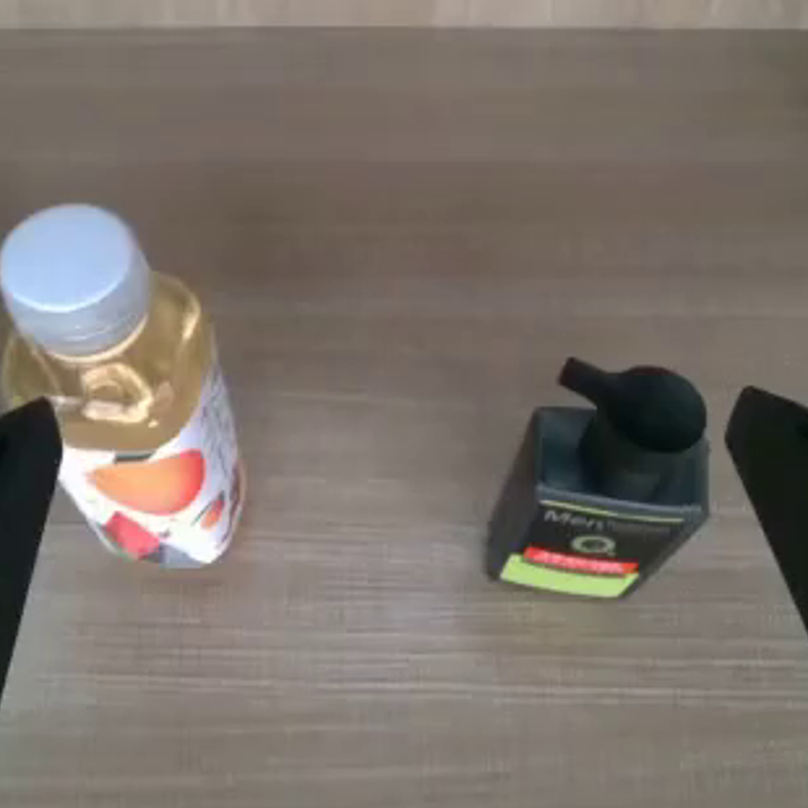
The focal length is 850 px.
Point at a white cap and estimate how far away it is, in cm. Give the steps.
Location: (74, 274)
Opposite edges: (11, 310), (137, 247)
Apparent span = sqrt((137 - 11)^2 + (310 - 247)^2) = 141 px
Actual span: about 3.8 cm
Depth = focal length * actual span / apparent span = 850 * 3.8 / 141 = 22.9 cm
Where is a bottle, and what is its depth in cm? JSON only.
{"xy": [108, 353], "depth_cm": 24.9}
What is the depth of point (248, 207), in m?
0.473
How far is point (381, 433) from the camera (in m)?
0.414
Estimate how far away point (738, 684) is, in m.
0.367
